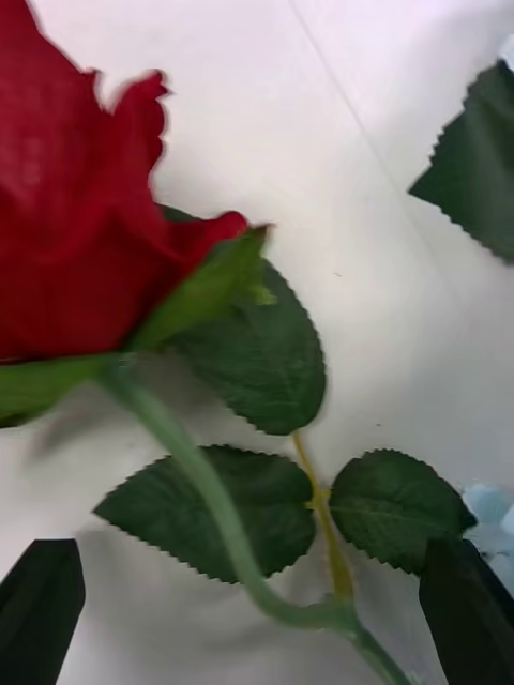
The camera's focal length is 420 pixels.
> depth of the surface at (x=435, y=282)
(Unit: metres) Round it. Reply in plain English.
Relative to the camera, the surface at (x=435, y=282) sits at a depth of 0.13 m.
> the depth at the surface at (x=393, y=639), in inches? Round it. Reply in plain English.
The surface at (x=393, y=639) lies at roughly 5 in from the camera.
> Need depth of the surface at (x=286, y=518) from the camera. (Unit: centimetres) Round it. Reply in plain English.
The surface at (x=286, y=518) has a depth from the camera of 11 cm.
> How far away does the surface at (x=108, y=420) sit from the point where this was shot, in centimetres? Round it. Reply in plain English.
The distance from the camera to the surface at (x=108, y=420) is 12 cm.
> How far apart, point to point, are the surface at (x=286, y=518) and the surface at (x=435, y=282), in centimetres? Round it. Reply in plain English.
As the crow flies, the surface at (x=286, y=518) to the surface at (x=435, y=282) is 9 cm.
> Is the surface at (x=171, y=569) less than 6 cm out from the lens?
Nope
